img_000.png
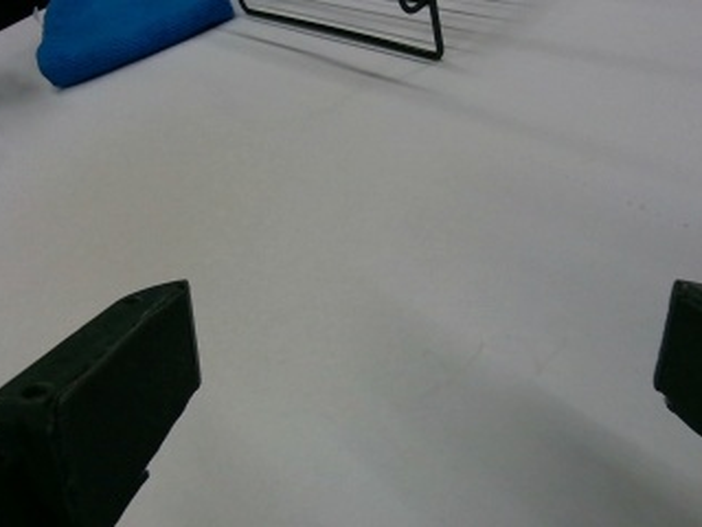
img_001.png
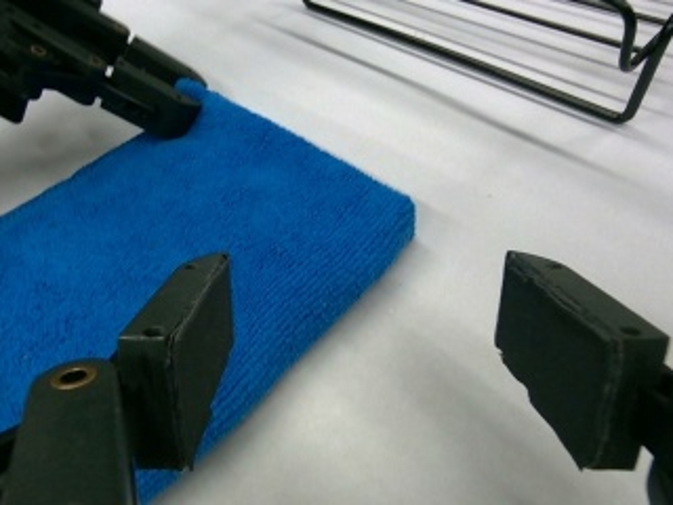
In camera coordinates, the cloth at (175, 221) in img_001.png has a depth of 0.184 metres.
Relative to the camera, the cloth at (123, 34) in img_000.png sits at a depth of 0.369 metres.
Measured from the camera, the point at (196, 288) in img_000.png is 0.201 metres away.
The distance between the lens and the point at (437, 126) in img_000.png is 0.225 metres.
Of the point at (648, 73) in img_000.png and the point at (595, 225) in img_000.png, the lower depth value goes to the point at (595, 225) in img_000.png.
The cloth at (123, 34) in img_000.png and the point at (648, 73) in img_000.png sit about 0.357 metres from each other.
